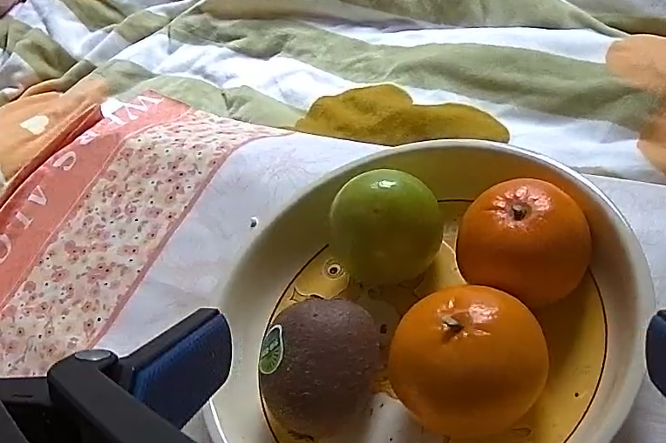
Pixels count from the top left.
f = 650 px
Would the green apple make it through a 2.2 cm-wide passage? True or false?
False
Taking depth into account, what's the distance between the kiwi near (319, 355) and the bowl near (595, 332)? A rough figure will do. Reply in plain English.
The distance from the kiwi near (319, 355) to the bowl near (595, 332) is 12 cm.
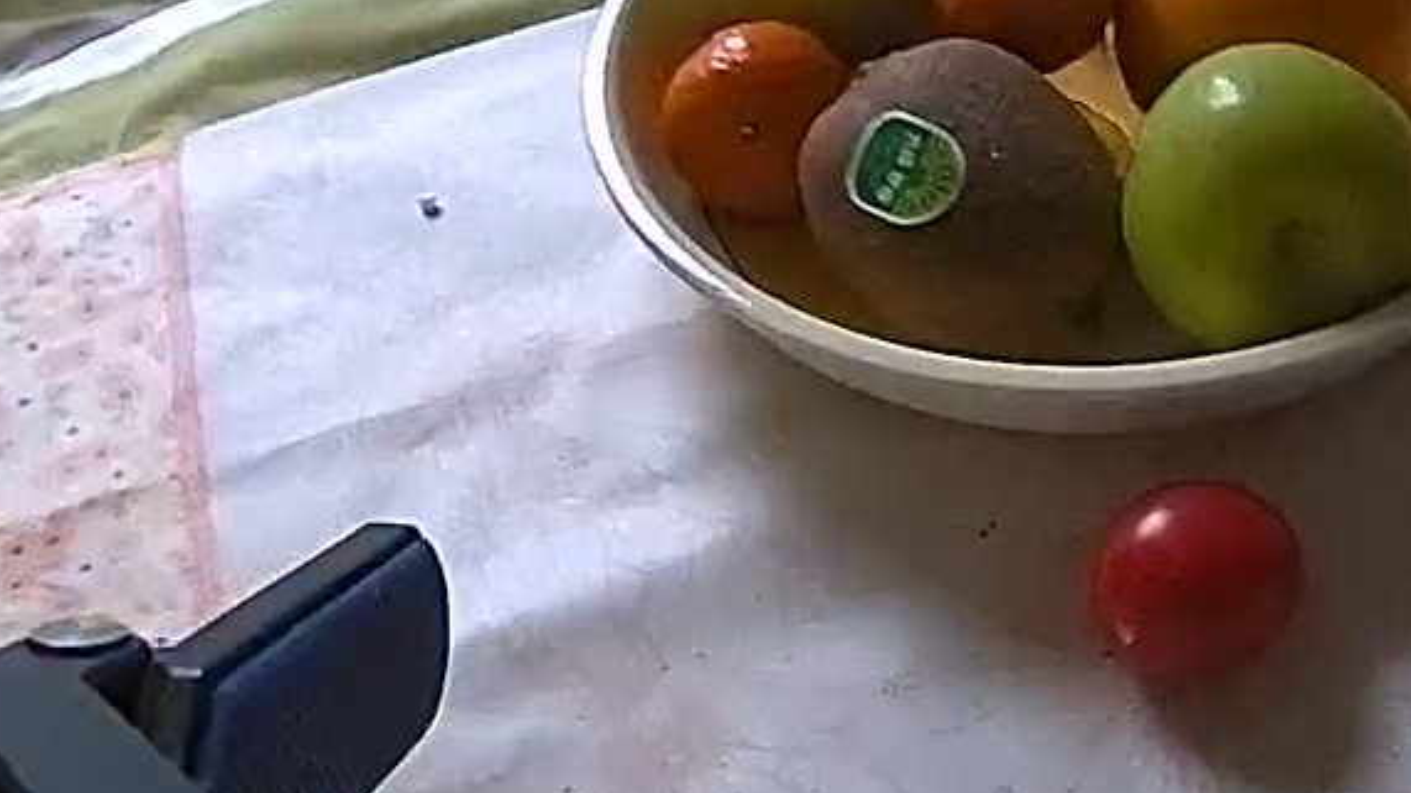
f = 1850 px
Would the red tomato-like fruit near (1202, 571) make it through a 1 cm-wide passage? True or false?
False
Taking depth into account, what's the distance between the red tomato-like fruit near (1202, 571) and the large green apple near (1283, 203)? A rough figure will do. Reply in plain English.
The distance from the red tomato-like fruit near (1202, 571) to the large green apple near (1283, 203) is 6 cm.
